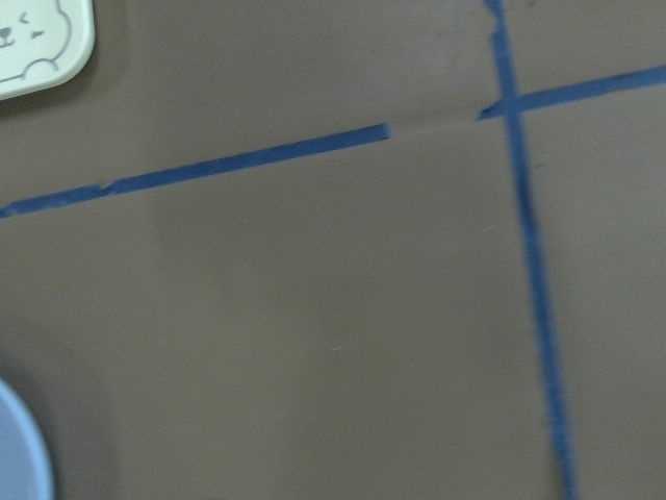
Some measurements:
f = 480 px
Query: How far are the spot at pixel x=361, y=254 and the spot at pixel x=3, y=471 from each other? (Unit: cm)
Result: 28.0 cm
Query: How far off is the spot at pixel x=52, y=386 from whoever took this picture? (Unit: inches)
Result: 12.7 in
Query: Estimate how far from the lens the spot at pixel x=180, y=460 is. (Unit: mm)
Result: 308 mm
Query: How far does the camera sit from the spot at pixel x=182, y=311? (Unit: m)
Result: 0.313 m
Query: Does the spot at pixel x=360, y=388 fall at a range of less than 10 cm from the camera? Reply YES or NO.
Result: NO
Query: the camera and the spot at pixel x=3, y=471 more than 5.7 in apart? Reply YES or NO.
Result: YES
